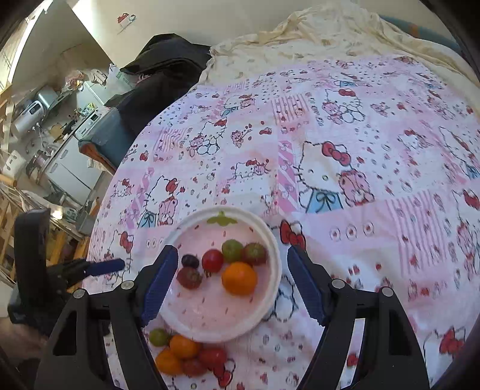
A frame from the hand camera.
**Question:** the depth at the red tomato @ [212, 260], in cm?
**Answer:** 24.0

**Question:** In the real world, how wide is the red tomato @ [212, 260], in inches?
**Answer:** 1.2

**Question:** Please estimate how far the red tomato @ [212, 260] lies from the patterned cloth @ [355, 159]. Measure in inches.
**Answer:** 10.2

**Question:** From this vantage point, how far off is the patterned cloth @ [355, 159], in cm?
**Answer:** 23.2

